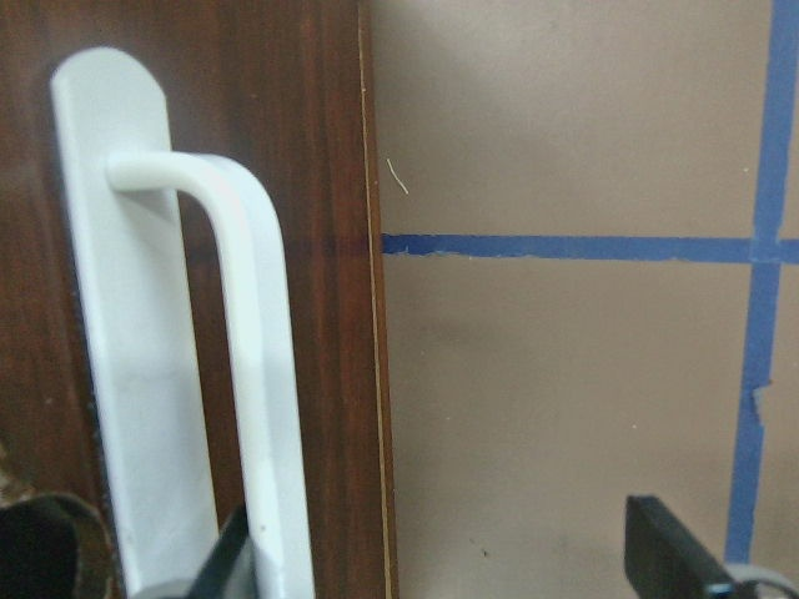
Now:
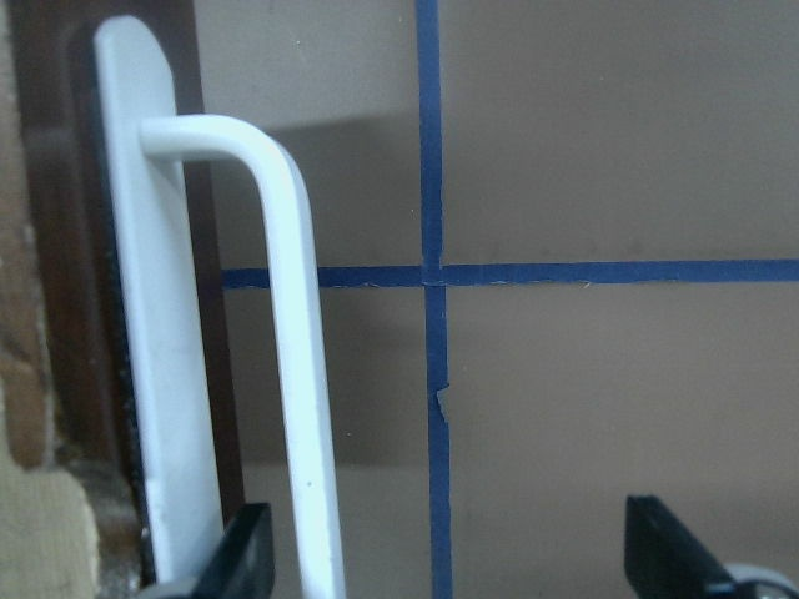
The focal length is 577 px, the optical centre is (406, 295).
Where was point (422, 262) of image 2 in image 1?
[752, 234]
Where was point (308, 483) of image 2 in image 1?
moved
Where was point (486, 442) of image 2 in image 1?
out of view
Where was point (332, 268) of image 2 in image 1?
[634, 238]
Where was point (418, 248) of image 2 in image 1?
[749, 218]
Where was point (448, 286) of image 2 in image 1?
[785, 264]
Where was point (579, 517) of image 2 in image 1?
out of view
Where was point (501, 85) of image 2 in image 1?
out of view
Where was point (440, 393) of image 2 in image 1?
[757, 391]
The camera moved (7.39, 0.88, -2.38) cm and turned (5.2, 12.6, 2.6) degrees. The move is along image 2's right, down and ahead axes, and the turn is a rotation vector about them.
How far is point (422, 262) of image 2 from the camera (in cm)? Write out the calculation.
Match in image 1: (752, 234)
Lens distortion: small
Without the rotation = (752, 234) rotated by (-5.2, -12.6, -2.6) degrees = (594, 279)
Disparity in x = 594 - 422 = 172 px
Pixels from centre = 594 - 406 = 188 px
Depth = (focal length * move right - pixels from centre * move ahead) / disparity = (577 * 7.39 - 188 * (-2.38)) / 172 = (4264.03 - (-447.44)) / 172 = 4711.47 / 172 = 27.4 cm
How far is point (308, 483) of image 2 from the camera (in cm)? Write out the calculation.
Match in image 1: it moved, so can't triangulate
Depth by eye ≈ 14.5 cm
